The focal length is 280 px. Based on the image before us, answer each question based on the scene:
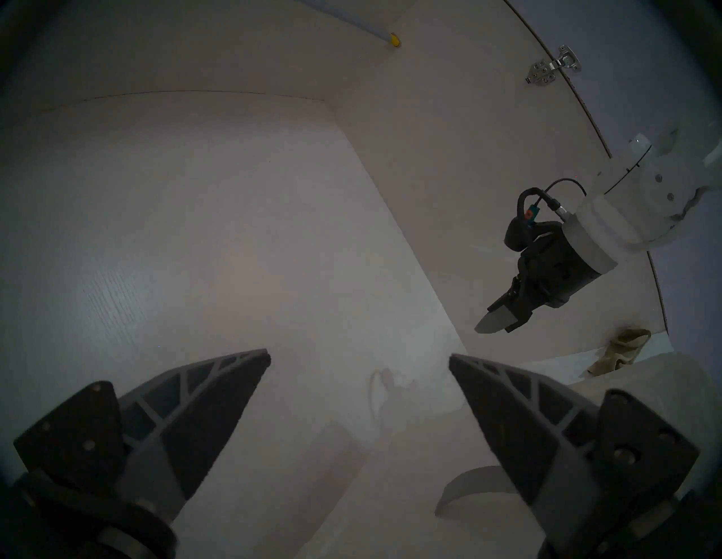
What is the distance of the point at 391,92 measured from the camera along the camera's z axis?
0.655 metres

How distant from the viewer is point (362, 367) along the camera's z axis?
0.543 metres

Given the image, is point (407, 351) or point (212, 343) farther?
point (407, 351)

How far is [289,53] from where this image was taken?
0.528 meters

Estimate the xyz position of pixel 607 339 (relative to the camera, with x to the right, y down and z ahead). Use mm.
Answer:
(607, 151, 578)

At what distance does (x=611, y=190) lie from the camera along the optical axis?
0.723 ft

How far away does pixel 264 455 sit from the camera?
0.367 meters

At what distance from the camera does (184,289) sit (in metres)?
0.371

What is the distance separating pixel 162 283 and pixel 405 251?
1.953ft

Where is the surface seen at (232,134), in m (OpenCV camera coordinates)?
(-0.253, -0.287, 0.513)

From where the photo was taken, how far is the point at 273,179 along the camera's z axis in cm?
54.7

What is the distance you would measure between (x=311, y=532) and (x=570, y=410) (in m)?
0.485

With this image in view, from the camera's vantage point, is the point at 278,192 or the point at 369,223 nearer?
the point at 278,192

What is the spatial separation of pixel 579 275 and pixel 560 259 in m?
0.028

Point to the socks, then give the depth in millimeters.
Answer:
(620, 352), 512 millimeters

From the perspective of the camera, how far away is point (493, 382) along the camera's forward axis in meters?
0.081

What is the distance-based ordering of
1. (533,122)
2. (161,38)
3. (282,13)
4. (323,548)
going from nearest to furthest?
1. (323,548)
2. (161,38)
3. (282,13)
4. (533,122)

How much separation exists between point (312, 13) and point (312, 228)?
431 millimetres
